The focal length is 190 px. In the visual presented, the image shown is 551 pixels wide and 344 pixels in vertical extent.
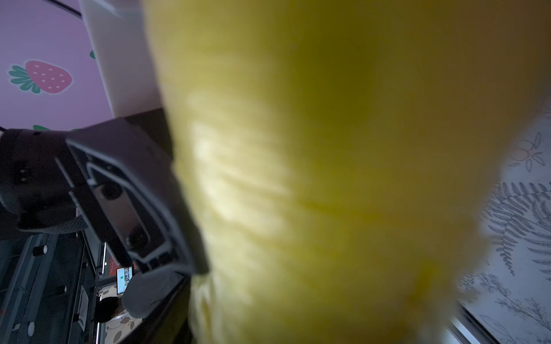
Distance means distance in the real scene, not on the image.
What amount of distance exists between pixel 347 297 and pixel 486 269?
0.265 meters

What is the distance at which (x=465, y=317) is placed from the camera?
21.6 cm

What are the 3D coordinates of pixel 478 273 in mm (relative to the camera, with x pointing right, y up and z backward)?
(221, -105, -206)

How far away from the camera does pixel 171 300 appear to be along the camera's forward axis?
0.072m

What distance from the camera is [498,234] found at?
0.193 meters

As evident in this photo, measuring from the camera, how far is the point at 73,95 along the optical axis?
46.7cm

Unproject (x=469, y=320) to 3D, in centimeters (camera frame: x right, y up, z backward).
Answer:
(21.9, -15.8, -21.4)

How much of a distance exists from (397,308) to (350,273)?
1.8 cm

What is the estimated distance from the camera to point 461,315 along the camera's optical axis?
8.64 inches

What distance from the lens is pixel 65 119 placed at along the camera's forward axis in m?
0.488

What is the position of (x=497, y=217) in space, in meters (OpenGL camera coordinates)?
(0.226, -0.046, -0.193)

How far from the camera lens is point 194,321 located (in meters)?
0.063

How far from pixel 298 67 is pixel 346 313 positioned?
0.180 feet

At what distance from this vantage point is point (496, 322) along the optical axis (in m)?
0.197

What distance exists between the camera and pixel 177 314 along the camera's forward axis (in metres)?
0.069
